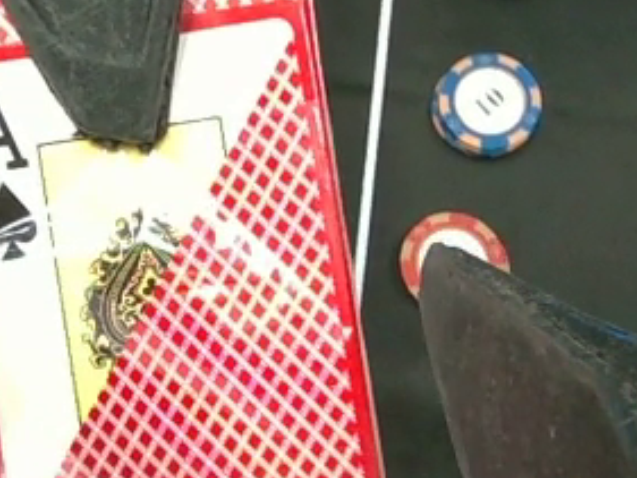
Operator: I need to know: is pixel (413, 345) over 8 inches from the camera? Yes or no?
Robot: Yes.
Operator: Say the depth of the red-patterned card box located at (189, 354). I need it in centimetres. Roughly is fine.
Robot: Along the camera's viewing axis, the red-patterned card box located at (189, 354) is 15 centimetres out.
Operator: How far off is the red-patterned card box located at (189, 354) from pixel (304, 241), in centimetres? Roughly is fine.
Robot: The distance from pixel (304, 241) to the red-patterned card box located at (189, 354) is 3 centimetres.
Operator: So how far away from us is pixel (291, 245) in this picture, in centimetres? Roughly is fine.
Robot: Relative to the camera, pixel (291, 245) sits at a depth of 15 centimetres.
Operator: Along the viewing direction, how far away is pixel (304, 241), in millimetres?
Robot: Pixel (304, 241) appears at a camera distance of 146 millimetres.
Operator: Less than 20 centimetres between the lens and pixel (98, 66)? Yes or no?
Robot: Yes.
